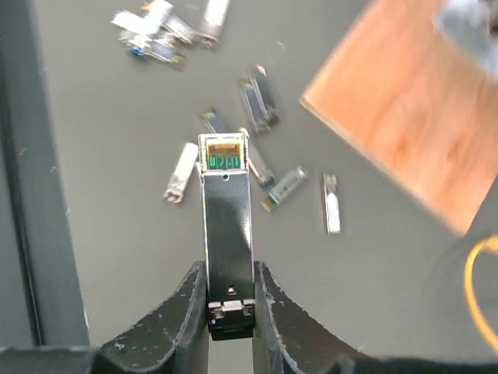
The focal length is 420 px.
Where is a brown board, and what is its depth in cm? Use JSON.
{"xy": [397, 89], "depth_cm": 42.7}
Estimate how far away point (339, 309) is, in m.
0.393
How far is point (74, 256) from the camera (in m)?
0.344
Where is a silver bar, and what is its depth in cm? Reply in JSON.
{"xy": [178, 181], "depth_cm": 36.5}
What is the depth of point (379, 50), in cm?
42.9
